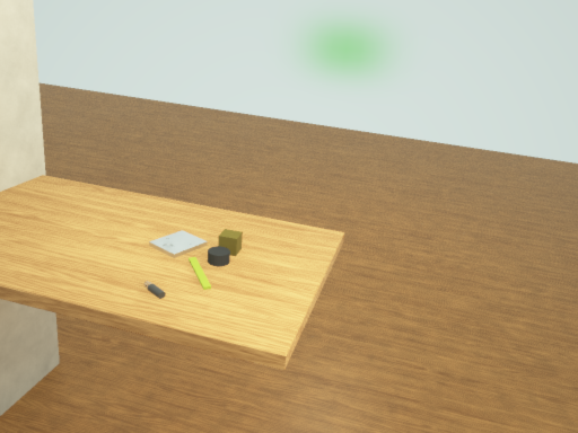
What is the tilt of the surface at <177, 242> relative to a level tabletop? 1°
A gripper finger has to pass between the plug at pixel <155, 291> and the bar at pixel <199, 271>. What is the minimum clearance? 3 inches
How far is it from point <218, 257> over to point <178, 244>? 5 inches
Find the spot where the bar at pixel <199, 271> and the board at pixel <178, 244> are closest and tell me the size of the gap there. 1 inch
